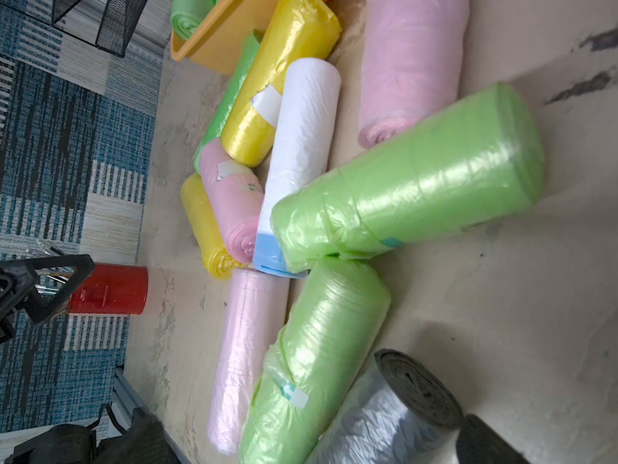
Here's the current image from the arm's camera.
1. Which side of the pink roll near [414, 26] is its far side from the gripper, right or left, as the camera sees it?
right
2. If a plan requires the longer light green roll near [456, 174] to be right of the gripper in the camera view, is that requirement met?
yes
3. If the image is revealed gradually from the bottom up, which of the grey roll near [396, 419] or the pink roll near [414, 26] appears first?
the grey roll
